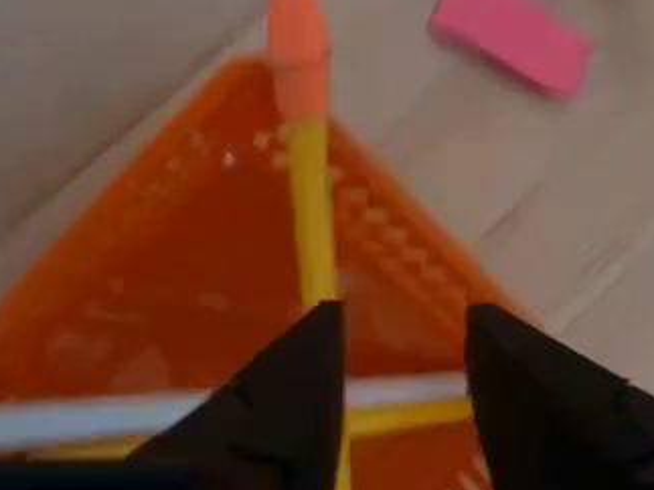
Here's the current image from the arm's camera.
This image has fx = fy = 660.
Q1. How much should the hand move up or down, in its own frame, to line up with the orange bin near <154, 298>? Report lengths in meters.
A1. Go 0.029 m down.

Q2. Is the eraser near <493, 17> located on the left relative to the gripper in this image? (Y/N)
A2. N

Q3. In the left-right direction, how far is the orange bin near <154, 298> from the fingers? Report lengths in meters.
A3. From here, 0.067 m left.

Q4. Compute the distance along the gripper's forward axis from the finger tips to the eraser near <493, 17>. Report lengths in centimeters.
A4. 12.5 cm forward.

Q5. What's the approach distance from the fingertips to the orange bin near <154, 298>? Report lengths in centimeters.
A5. It's 7.2 cm.

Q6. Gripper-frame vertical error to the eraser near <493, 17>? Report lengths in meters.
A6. Move 0.045 m up.

